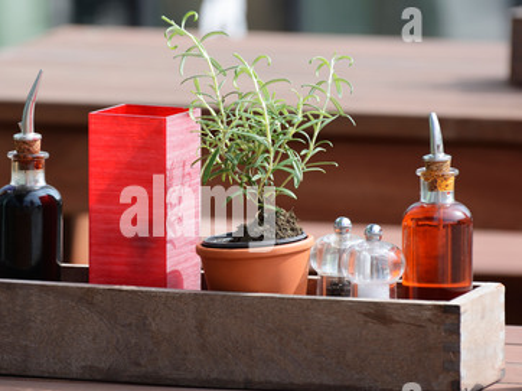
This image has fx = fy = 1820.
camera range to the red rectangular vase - 1.5 meters
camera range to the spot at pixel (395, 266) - 1.5 meters
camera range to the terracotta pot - 1.5 meters
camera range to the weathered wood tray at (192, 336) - 1.5 meters
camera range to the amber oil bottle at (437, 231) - 1.5 meters
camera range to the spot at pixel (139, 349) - 1.5 meters
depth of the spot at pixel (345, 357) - 1.4 meters
